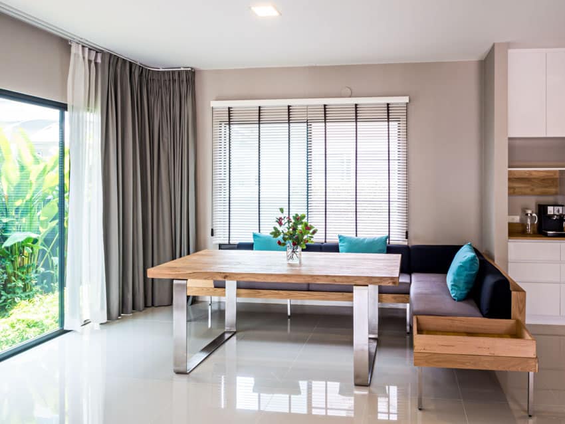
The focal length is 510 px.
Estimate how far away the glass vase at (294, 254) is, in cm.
398.8
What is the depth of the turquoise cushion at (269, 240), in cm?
544.5
